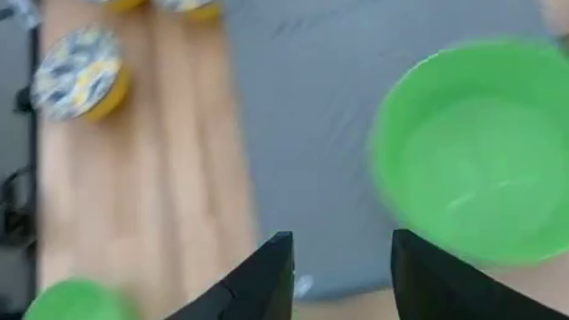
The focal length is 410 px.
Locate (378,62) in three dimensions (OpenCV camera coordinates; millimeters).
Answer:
(68, -70, 292)

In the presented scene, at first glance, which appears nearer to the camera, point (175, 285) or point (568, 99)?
point (568, 99)

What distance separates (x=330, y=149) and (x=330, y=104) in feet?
0.114

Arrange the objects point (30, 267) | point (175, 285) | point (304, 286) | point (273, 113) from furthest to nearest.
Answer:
point (30, 267), point (175, 285), point (273, 113), point (304, 286)

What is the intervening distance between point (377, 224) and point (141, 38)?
0.448 metres

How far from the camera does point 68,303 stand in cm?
42.6

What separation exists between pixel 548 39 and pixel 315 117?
0.160 m

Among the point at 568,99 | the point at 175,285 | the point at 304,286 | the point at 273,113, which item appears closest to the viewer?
the point at 568,99

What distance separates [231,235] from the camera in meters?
0.426

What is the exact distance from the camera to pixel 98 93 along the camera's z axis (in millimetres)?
503

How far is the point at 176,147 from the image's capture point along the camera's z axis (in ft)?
1.592

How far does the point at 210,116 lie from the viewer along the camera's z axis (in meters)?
0.485

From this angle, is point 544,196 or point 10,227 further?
point 10,227

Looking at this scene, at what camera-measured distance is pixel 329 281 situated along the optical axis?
0.248 metres

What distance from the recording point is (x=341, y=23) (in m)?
0.313

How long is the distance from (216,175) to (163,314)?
0.156 meters

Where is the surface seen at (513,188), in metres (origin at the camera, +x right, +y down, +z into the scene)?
(0.127, 0.016, 0.220)

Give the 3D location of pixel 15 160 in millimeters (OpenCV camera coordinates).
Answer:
(-380, 0, 587)

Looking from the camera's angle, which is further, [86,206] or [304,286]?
[86,206]

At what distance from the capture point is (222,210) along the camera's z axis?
43.9 centimetres

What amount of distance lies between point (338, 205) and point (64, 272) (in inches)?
14.53

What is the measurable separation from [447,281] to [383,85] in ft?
0.751

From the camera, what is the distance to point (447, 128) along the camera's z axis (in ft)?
0.775
